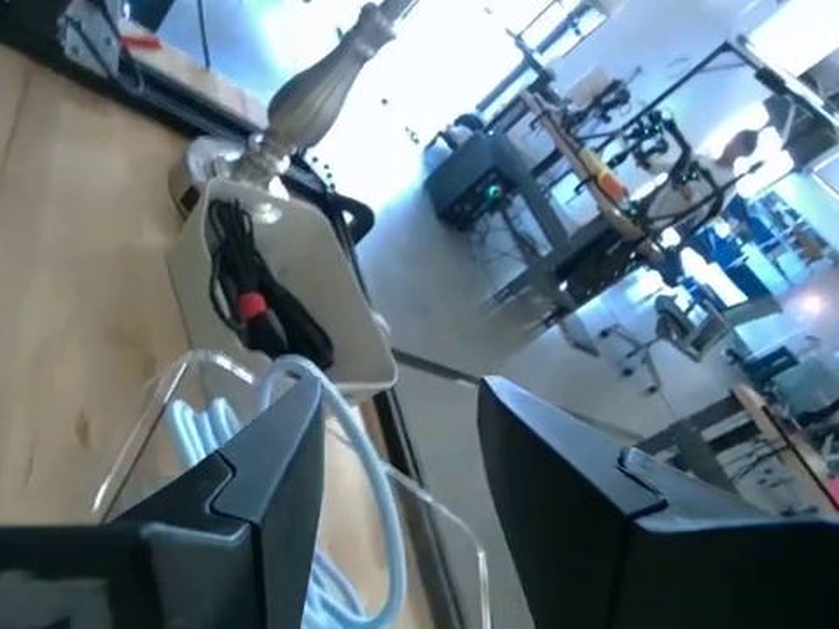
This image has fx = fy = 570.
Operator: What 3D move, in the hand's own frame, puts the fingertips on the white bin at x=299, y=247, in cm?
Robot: left: 6.9 / down: 7.8 / forward: 43.1
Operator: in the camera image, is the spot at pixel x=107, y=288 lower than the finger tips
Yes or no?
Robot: No
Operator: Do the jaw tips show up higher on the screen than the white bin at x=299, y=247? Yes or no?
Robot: No
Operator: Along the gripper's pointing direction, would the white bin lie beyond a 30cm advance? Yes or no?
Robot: Yes
